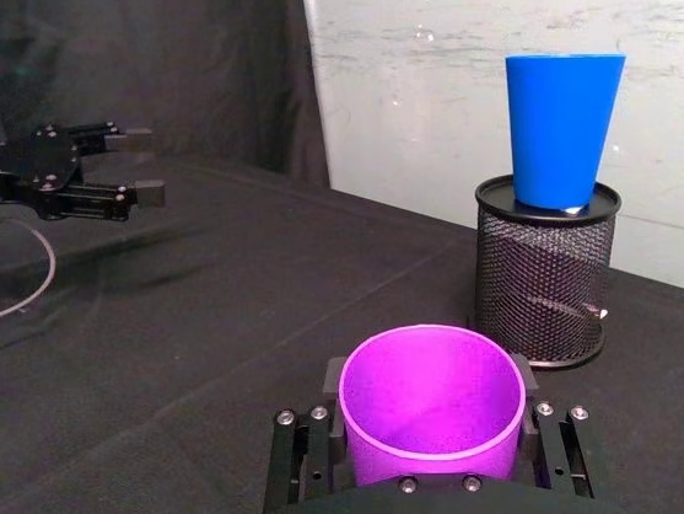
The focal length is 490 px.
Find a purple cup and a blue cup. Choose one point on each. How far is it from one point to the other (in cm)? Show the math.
Purple cup: pixel (432, 396), depth ≈ 16.7 cm
Blue cup: pixel (560, 95), depth ≈ 24.5 cm
Gap across the image ≈ 14.3 cm
Depth gap = 24.5 - 16.7 = 7.8 cm
Distance = √(gap across the image² + depth gap²) = √(14.3² + 7.8²) = 16.3 cm
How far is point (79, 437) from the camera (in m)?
0.246
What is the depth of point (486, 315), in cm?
30.4
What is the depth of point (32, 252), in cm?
46.4
